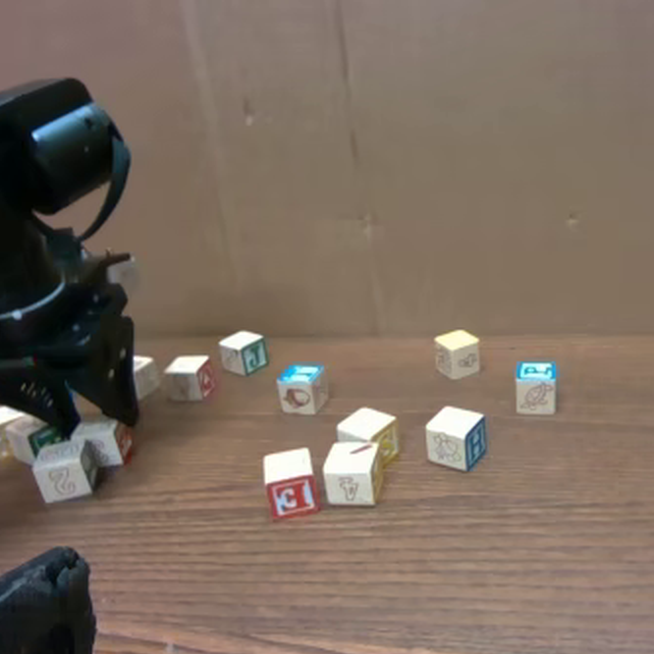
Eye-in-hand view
If you widened the canvas to add room next to the pale wooden cube seen at (354, 462) on the side away from the white cube seen at (458, 425), which edge would you extend, right or left? left
If a card slides sideways across the lens and the pale wooden cube seen at (354, 462) is still visible after the white cube seen at (458, 425) is hidden, which side did the card come from, left or right? right
